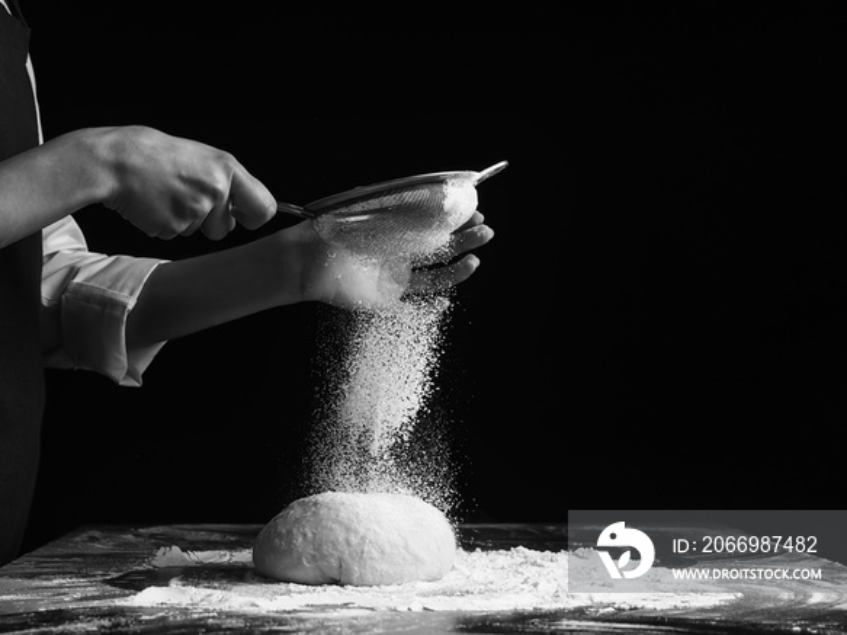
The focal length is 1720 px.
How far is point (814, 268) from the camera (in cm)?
209.5
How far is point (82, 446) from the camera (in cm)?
213.0
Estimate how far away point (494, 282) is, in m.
2.104
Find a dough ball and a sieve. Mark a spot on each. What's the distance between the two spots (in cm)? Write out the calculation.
Dough ball: at (356, 541), depth ≈ 145.4 cm
Sieve: at (397, 212), depth ≈ 152.8 cm
Gap across the image ≈ 28.5 cm
Depth gap = 152.8 − 145.4 = 7.4 cm
Straight-line distance = √(gap across the image² + depth gap²) = √(28.5² + 7.4²) = 29.4 cm
